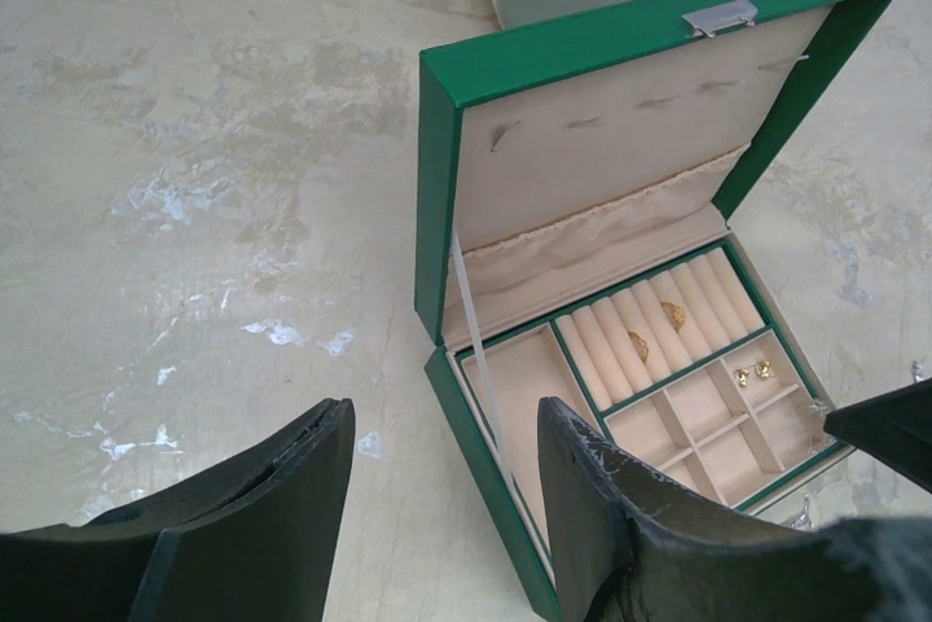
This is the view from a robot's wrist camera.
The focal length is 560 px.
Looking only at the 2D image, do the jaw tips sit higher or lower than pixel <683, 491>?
Higher

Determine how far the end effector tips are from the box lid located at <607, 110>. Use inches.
6.5 in

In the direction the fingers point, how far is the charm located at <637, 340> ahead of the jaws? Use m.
0.144 m

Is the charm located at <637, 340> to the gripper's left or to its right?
Right

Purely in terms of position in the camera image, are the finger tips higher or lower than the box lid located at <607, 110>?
Lower

